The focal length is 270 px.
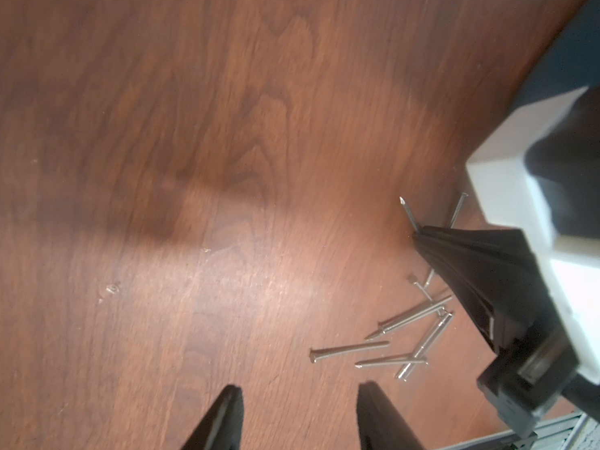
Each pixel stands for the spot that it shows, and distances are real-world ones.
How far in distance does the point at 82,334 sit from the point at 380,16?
0.206 metres

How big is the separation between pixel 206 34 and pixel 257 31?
0.070 feet

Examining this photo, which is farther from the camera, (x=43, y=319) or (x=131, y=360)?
(x=131, y=360)

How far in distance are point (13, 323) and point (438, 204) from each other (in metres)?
0.243

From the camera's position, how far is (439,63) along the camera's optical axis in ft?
0.527

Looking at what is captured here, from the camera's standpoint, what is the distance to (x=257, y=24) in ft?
0.390

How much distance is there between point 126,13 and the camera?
0.334 feet

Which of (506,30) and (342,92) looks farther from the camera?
(506,30)

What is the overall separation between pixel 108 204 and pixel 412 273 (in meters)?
0.197

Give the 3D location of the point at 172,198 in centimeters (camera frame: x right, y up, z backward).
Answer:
(-5.8, 1.1, -12.7)

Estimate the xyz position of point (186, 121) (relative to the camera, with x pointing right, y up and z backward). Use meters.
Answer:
(-0.049, 0.042, -0.119)

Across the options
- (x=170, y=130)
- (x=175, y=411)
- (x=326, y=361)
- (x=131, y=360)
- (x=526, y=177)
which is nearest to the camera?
(x=526, y=177)

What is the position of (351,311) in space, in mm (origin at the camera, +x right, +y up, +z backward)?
(38, -60, -196)

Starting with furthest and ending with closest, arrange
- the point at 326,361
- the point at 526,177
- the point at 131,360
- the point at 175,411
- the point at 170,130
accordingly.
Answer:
1. the point at 326,361
2. the point at 175,411
3. the point at 131,360
4. the point at 170,130
5. the point at 526,177

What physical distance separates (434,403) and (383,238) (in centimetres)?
22.1

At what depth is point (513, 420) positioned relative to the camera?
121 millimetres

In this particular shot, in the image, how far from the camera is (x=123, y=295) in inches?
5.16

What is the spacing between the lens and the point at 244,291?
15.6 centimetres

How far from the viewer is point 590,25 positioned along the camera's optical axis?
16.3cm

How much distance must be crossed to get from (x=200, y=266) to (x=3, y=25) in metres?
0.105

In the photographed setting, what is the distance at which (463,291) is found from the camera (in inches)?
6.57

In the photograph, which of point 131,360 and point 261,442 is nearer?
point 131,360

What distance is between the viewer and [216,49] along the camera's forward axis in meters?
0.116
